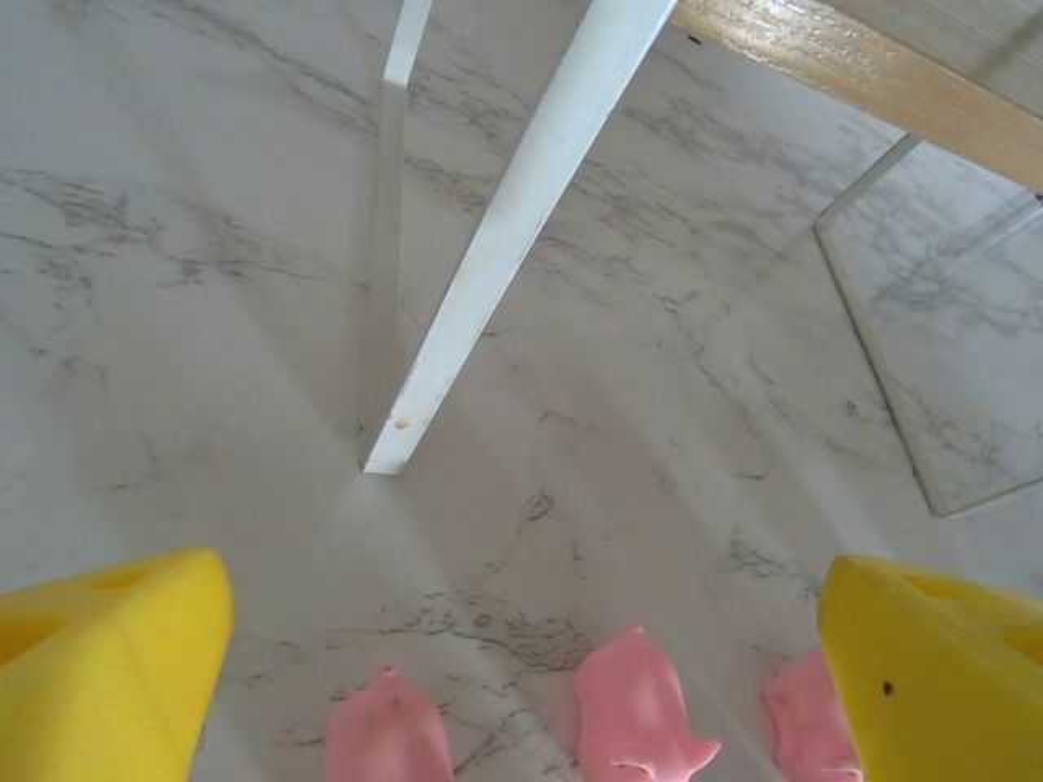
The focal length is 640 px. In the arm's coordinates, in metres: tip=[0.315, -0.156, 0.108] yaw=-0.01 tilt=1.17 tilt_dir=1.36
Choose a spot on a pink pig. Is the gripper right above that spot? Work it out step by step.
Pink pig: pixel (636, 740)
Going straight down, the gripper lands at: (389, 675)
Gap right in the image: about 0.068 m
Gap up in the image: about -0.010 m
Image right, in the arm's axes = (cos(yaw), sin(yaw)) = (cos(-0.01), sin(-0.01)) = (1.000, -0.010)
Image up, in the arm's axes = (-sin(yaw), cos(yaw)) = (0.010, 1.000)
Move = gap right * image right + gap up * image up = 0.068 * (1.000, -0.010) + (-0.010) * (0.010, 1.000) = (0.068, -0.011) m
New position = tip + move = (0.315, -0.156) + (0.068, -0.011) = (0.383, -0.167) m
Length of the move = sqrt(0.068^2 + (-0.011)^2) = 0.069 m
Lined up (within 0.02 m)? 0.069 >= 0.02, so no
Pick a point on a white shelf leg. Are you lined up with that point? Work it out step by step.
White shelf leg: pixel (616, 31)
Going straight down, the gripper lands at: (389, 675)
Gap right in the image: about -0.011 m, after correcting for the viewing angle (in raw pixels, the point is right of the landing spot)
Gap up in the image: about 0.062 m
Image right, in the arm's axes = (cos(yaw), sin(yaw)) = (cos(-0.01), sin(-0.01)) = (1.000, -0.010)
Image up, in the arm's axes = (-sin(yaw), cos(yaw)) = (0.010, 1.000)
Move = gap right * image right + gap up * image up = -0.011 * (1.000, -0.010) + 0.062 * (0.010, 1.000) = (-0.010, 0.062) m
New position = tip + move = (0.315, -0.156) + (-0.010, 0.062) = (0.305, -0.094) m
Length of the move = sqrt((-0.010)^2 + 0.062^2) = 0.063 m
Lined up (within 0.02 m)? 0.063 >= 0.02, so no
